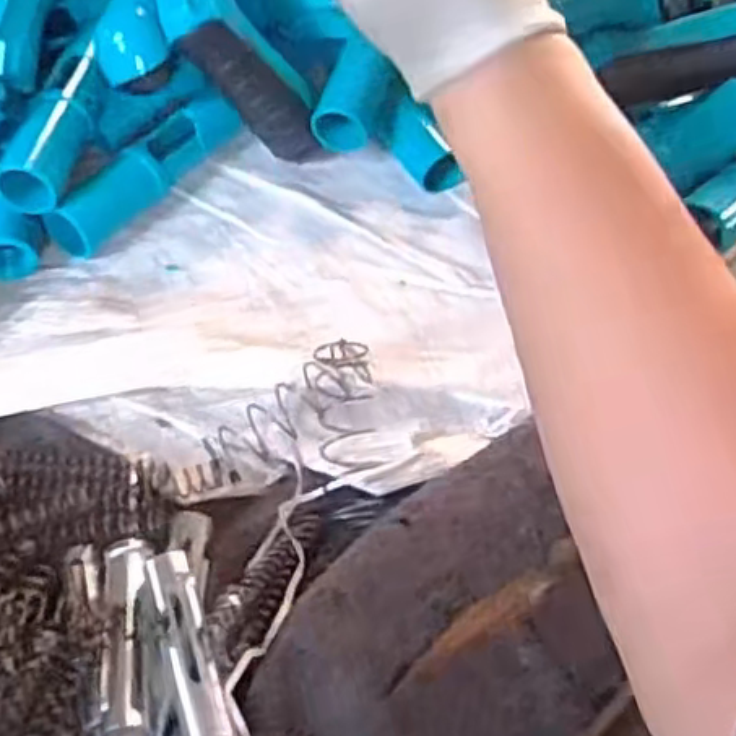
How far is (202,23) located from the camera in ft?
1.549

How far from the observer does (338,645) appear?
0.347 meters

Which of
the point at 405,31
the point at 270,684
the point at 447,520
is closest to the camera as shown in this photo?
the point at 405,31

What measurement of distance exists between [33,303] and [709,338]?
12.23 inches

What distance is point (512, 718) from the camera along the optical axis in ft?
1.125

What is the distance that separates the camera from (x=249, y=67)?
49.8 cm

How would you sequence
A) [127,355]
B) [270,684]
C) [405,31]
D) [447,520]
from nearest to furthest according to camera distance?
[405,31] < [270,684] < [447,520] < [127,355]

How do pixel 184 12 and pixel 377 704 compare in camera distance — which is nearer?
pixel 377 704

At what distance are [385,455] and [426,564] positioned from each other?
7.0 cm

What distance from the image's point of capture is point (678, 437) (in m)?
0.316

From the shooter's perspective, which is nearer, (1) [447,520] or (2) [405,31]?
(2) [405,31]

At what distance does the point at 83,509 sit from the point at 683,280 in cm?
23.9

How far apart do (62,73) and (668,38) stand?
327 millimetres

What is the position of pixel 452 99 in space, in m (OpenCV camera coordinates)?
(0.027, -0.086, 0.319)

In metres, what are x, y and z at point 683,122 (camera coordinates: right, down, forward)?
(0.163, -0.127, 0.522)

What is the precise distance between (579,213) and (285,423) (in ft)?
0.551

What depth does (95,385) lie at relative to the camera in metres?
0.443

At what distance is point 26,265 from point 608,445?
0.292 m

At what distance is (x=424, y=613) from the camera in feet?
1.159

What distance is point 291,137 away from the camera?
536mm

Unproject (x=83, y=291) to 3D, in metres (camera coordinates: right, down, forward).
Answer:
(-0.136, -0.037, 0.472)

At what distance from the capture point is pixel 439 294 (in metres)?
0.511
